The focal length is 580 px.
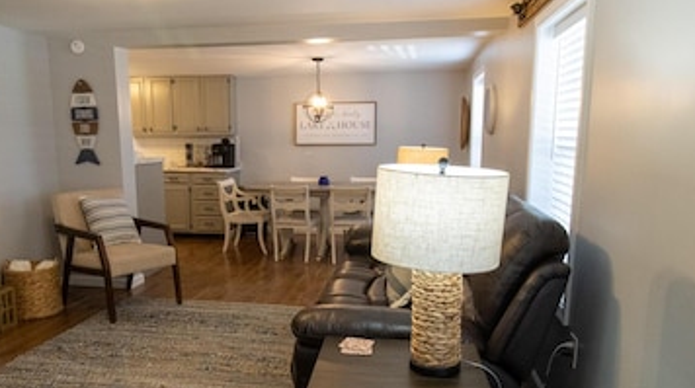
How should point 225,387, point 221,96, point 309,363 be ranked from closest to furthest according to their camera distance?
point 309,363
point 225,387
point 221,96

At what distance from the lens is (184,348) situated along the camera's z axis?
3.37 meters

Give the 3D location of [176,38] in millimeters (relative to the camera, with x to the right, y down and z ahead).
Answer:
(-1322, -1187, 4475)

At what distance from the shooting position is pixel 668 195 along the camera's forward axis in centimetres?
165

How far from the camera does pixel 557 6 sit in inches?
114

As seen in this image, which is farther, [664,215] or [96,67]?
[96,67]

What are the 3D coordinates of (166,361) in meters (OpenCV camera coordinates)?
(-1.04, 0.96, 3.15)

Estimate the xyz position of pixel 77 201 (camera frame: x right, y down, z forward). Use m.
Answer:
(-2.10, 0.06, 4.31)

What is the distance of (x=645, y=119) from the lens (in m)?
1.84

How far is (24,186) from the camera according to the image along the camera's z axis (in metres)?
4.37

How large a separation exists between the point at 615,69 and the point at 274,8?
7.65 feet

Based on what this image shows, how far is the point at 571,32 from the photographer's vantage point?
293cm

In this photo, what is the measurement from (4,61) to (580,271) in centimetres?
414

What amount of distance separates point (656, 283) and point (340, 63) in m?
5.57

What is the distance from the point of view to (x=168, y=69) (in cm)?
699

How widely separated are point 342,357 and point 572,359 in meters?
1.10

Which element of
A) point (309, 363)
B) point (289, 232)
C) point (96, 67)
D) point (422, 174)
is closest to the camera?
point (422, 174)

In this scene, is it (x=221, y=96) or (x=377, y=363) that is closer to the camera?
(x=377, y=363)

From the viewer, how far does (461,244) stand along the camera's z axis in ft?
5.04

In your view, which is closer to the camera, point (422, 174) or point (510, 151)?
point (422, 174)

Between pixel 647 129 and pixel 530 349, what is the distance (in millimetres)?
792

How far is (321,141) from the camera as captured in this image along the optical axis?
7957mm

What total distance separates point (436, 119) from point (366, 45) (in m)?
2.59
